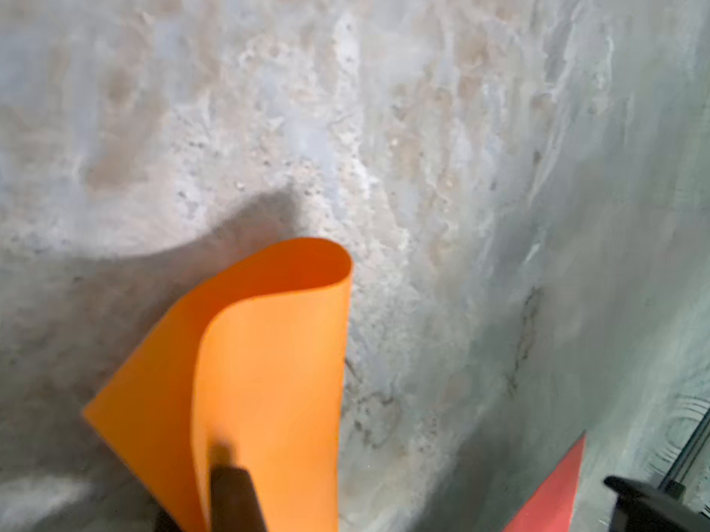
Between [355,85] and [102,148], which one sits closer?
[102,148]

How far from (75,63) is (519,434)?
0.735ft

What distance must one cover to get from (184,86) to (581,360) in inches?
9.77

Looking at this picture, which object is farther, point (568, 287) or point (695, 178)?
point (695, 178)

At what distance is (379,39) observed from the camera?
10.9 centimetres

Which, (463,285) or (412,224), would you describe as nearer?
(412,224)

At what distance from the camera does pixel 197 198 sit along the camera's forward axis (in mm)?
83

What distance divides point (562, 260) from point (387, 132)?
12.7 cm

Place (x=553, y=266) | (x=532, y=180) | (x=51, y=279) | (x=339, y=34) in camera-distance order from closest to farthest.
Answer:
(x=51, y=279) < (x=339, y=34) < (x=532, y=180) < (x=553, y=266)

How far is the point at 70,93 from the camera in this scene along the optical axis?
61 millimetres

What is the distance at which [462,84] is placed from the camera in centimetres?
13.8

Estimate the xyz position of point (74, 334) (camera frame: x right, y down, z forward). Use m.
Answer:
(-0.043, 0.010, 0.071)

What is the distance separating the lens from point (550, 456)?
0.925 feet

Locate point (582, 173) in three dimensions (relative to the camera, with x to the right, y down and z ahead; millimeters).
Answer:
(79, -34, 217)

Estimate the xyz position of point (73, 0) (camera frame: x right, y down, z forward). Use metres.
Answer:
(-0.037, -0.033, 0.058)

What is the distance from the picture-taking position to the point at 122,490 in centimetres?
8.6

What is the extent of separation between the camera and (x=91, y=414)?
7.7 centimetres

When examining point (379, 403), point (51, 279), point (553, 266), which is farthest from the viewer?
point (553, 266)

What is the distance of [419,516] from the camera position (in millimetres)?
188

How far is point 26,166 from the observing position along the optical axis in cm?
5.9

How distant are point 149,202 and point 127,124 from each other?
0.012 m

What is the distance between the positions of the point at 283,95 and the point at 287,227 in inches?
0.97

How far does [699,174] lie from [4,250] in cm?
38.2
